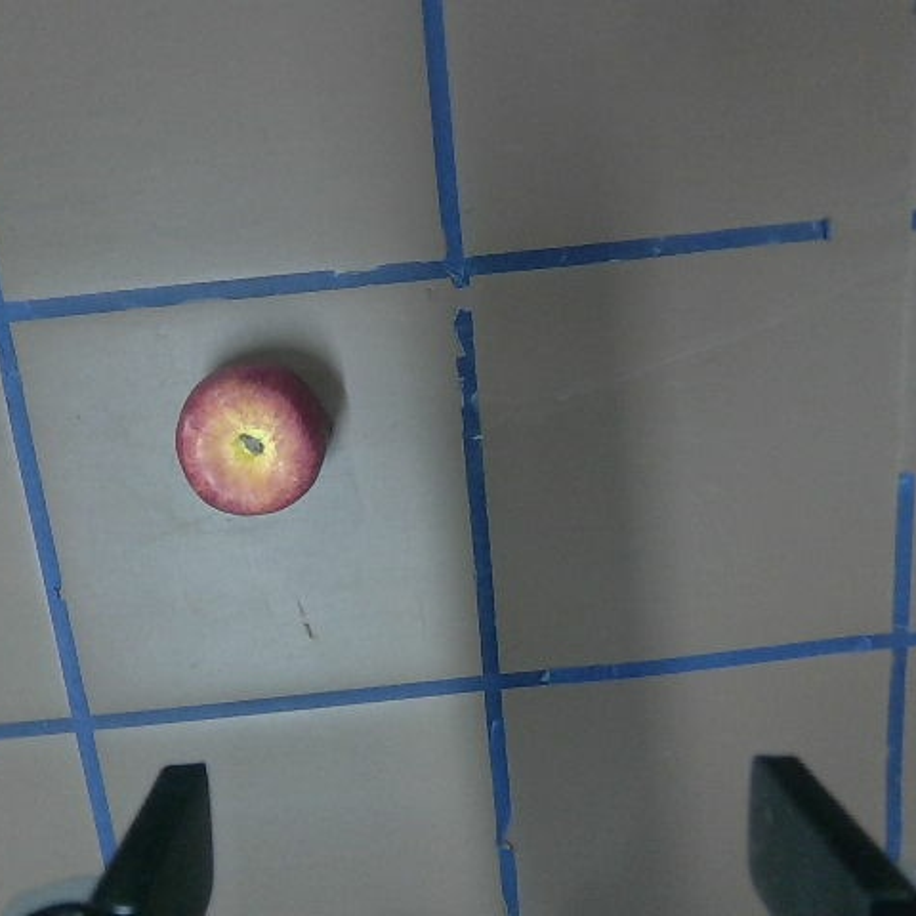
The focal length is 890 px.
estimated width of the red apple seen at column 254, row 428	7 centimeters
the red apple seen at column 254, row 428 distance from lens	43 centimeters
